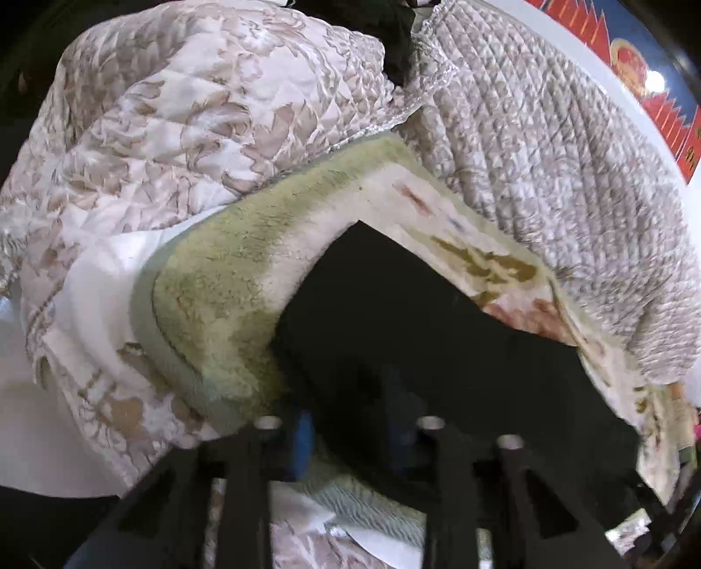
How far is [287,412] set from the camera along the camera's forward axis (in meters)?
0.089

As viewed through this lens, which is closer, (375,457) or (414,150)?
(375,457)

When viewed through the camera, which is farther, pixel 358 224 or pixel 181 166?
pixel 358 224

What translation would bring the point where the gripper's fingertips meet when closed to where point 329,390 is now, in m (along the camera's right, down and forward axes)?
(-0.008, 0.010, -0.003)

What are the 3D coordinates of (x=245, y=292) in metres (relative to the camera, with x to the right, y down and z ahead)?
(-0.052, -0.004, 0.131)

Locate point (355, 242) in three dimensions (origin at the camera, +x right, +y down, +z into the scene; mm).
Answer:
(7, -42, 193)

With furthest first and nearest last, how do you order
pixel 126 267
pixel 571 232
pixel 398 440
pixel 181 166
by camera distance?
pixel 571 232
pixel 181 166
pixel 126 267
pixel 398 440

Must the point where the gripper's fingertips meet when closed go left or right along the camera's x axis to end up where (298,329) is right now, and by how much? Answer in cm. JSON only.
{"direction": "left", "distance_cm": 2.5}

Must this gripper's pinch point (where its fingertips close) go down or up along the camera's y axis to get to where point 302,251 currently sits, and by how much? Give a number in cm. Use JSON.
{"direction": "up", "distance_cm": 6.5}

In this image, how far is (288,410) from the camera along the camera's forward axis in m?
0.090

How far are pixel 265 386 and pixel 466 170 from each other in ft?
1.619

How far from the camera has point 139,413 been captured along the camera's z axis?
0.282 ft

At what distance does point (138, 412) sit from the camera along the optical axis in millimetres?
86

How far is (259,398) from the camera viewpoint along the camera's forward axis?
0.353ft

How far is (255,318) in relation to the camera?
12.7 cm

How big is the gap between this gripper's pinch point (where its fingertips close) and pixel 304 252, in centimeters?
7.6

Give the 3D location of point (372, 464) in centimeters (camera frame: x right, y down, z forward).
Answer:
(1.2, 7.6, 10.8)

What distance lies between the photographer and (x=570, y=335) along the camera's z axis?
321 millimetres

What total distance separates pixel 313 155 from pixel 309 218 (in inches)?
3.99

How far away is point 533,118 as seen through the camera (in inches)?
13.21

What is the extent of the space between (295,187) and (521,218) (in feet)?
1.503

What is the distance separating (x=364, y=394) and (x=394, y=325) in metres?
0.054

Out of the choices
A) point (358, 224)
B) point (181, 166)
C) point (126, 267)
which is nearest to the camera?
point (126, 267)

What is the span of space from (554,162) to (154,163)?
24.63 inches

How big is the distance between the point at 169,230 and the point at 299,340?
10.7 centimetres

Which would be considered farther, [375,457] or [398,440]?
[375,457]

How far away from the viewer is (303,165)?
0.222 meters
